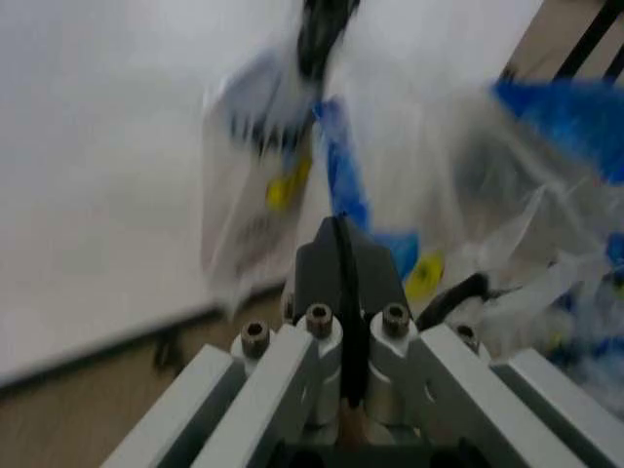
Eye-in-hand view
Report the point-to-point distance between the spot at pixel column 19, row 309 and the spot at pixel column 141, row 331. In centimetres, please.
Approx. 19.7 cm.

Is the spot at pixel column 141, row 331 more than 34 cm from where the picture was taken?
Yes.

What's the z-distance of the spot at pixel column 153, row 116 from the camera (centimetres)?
Approx. 38.0 cm.

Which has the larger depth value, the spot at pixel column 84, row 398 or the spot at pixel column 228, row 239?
The spot at pixel column 84, row 398.

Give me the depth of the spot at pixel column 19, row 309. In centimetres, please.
Approx. 45.2 cm.

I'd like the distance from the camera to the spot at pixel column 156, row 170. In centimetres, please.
Approx. 42.4 cm.

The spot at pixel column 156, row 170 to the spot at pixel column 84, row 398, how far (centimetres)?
Approx. 45.4 cm.

